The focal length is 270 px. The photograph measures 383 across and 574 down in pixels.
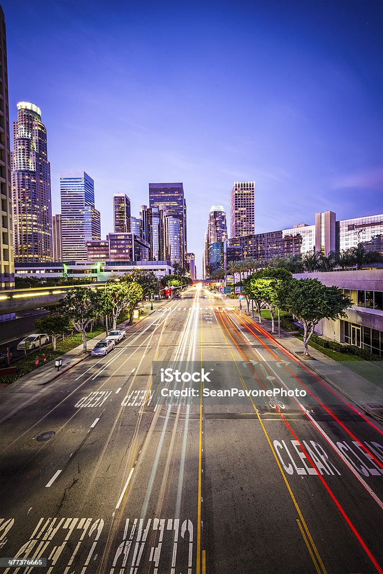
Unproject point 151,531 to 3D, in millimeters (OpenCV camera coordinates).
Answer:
(-1343, 8198, 8938)

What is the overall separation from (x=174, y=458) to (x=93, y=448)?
4214 millimetres

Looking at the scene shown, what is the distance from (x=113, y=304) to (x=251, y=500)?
103 ft

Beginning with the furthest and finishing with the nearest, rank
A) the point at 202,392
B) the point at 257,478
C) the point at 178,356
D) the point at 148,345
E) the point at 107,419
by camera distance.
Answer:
the point at 148,345
the point at 178,356
the point at 202,392
the point at 107,419
the point at 257,478

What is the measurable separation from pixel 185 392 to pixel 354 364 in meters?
16.7

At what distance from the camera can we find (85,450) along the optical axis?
13.2 m

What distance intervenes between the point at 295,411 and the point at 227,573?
1070 cm

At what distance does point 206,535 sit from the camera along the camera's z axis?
344 inches

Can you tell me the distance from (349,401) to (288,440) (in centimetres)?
724

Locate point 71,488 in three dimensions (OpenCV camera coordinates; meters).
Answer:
(-4.85, 8.13, 10.77)

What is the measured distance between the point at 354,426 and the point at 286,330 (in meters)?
29.2

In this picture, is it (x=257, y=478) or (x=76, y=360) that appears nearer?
(x=257, y=478)

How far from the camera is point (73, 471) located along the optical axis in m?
11.8

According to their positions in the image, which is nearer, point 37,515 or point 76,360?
point 37,515

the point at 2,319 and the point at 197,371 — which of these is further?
the point at 2,319

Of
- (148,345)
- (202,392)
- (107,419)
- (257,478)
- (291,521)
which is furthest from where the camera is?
(148,345)

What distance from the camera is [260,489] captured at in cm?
1052

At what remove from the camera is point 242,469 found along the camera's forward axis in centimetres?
1166

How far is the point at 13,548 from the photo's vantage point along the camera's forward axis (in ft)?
27.6

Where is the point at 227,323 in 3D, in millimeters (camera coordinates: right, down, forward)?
(6743, 6955, 50531)

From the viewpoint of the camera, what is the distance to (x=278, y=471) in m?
11.5

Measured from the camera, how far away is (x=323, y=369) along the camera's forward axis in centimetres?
2403

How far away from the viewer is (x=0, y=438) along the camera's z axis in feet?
47.7
